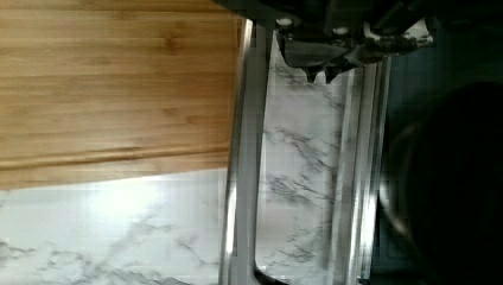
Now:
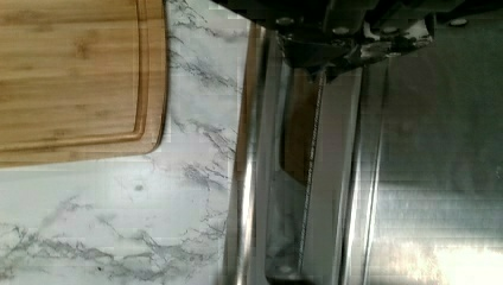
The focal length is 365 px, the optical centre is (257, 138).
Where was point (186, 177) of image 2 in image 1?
[273, 192]
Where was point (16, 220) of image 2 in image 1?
[79, 247]
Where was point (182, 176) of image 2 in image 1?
[268, 190]
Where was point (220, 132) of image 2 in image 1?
[308, 141]
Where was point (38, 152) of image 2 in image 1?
[117, 164]
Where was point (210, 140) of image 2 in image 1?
[298, 150]
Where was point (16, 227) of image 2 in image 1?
[79, 256]
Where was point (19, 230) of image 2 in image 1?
[83, 260]
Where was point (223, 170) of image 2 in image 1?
[311, 184]
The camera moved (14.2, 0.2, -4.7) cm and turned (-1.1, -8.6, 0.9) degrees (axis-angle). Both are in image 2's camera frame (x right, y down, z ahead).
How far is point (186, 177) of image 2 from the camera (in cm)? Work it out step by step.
Match in image 1: (273, 192)
Lens distortion: small
With the camera's turn undone = (273, 192) rotated by (1.1, 8.6, -0.9) degrees = (329, 185)
Shift in x = 329 - 186 = 143 px
Pixels from centre = 329 - 257 = 72 px
Depth = (focal length * move right - pixels from centre * move ahead) / shift = (365 * 14.2 - 72 * (-4.7)) / 143 = (5183 - (-338.4)) / 143 = 5521.4 / 143 = 38.6 cm
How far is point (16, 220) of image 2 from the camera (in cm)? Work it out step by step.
Match in image 1: (79, 247)
Lens distortion: small
With the camera's turn undone = (79, 247) rotated by (1.1, 8.6, -0.9) degrees = (145, 236)
Shift in x = 145 - 16 = 129 px
Pixels from centre = 145 - 257 = -112 px
Depth = (focal length * move right - pixels from centre * move ahead) / shift = (365 * 14.2 - (-112) * (-4.7)) / 129 = (5183 - 526.4) / 129 = 4656.6 / 129 = 36.1 cm
